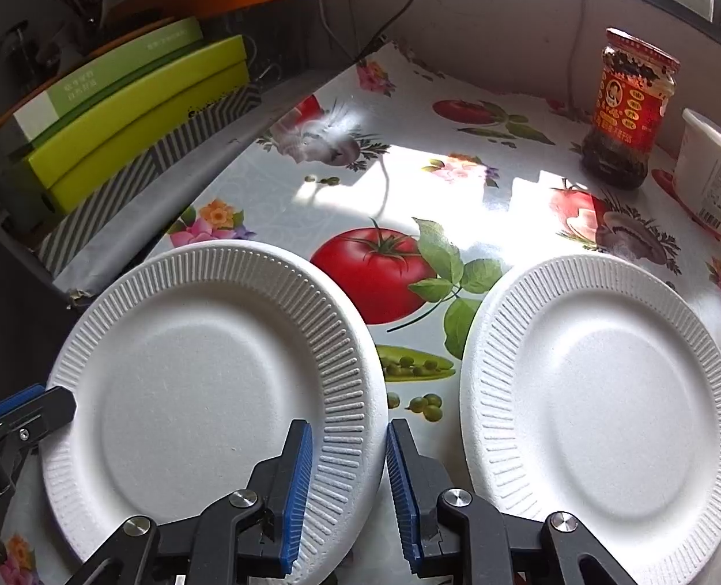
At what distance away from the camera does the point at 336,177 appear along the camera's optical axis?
0.250 meters

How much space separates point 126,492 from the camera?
0.117 meters

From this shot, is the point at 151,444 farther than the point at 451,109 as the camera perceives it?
No

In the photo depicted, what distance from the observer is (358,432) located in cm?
11.7

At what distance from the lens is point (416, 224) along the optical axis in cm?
21.0

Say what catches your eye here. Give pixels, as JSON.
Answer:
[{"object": "sauce jar", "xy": [630, 109]}]

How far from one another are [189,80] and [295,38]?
0.773 ft

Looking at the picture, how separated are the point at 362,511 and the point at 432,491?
0.114 ft

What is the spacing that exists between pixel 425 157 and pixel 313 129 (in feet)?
0.307

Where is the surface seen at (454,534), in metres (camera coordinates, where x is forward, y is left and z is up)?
(0.065, -0.022, -0.054)

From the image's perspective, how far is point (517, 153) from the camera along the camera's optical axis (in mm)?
268

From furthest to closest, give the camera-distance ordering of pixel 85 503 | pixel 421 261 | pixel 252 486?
pixel 421 261 > pixel 85 503 > pixel 252 486

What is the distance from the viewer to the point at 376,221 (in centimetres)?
21.4

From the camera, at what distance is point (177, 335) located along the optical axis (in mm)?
160

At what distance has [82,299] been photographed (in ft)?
0.723

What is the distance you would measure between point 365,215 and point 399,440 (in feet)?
0.491

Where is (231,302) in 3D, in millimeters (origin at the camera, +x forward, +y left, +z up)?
(165, 62, -4)

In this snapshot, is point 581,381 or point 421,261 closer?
point 581,381
